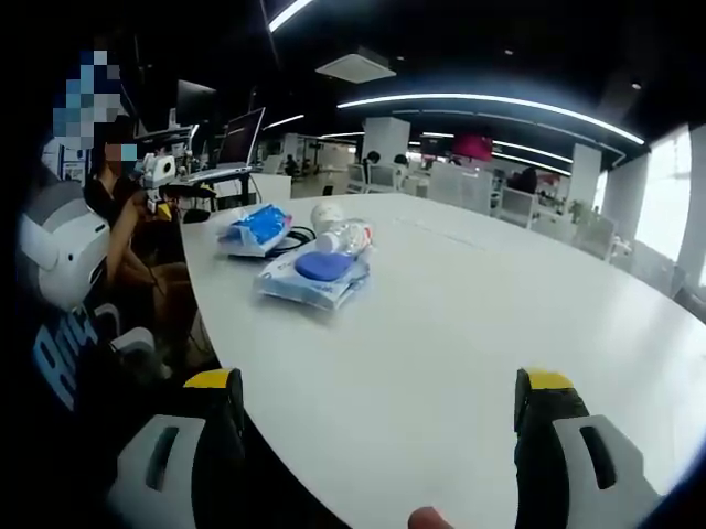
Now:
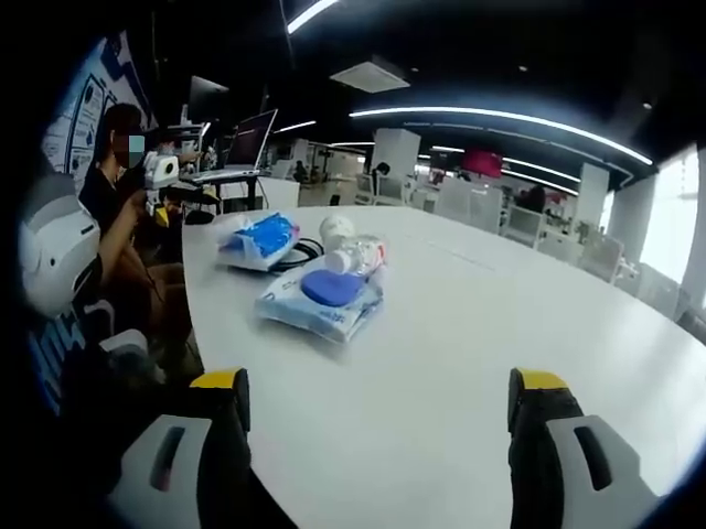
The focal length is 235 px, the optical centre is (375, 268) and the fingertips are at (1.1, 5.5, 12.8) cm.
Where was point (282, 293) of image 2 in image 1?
[278, 273]
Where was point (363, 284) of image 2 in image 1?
[352, 263]
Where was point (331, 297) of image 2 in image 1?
[322, 273]
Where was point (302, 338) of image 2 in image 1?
[297, 309]
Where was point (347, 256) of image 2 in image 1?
[335, 237]
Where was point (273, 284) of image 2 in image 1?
[269, 266]
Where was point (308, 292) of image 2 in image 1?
[301, 271]
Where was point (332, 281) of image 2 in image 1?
[323, 261]
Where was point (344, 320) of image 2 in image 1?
[333, 290]
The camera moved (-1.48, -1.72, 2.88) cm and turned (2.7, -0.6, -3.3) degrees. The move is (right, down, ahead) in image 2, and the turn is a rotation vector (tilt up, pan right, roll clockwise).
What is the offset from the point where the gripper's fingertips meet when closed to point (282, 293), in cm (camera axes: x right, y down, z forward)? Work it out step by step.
In image 1: (278, 273)
Lens distortion: too large to triangulate
Estimated depth: about 25.0 cm
Right of the camera: about -10.4 cm
Down from the camera: about 2.8 cm
Offset = (right, down, depth) - fingertips = (-10.4, 2.8, 25.0) - (1.1, 5.5, 12.8) = (-11.5, -2.7, 12.2) cm
Between the fingers? no
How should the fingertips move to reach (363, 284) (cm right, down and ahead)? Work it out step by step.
In image 1: (352, 263)
Lens distortion: too large to triangulate
Estimated depth: about 33.9 cm
Right of the camera = (x - centre x) * depth / focal length = (363 - 375) * 33.9 / 235 = -1.7 cm
Down from the camera = (y - centre y) * depth / focal length = (284 - 268) * 33.9 / 235 = 2.3 cm
Offset = (right, down, depth) - fingertips = (-1.7, 2.3, 33.9) - (1.1, 5.5, 12.8) = (-2.8, -3.2, 21.1) cm
Between the fingers? no
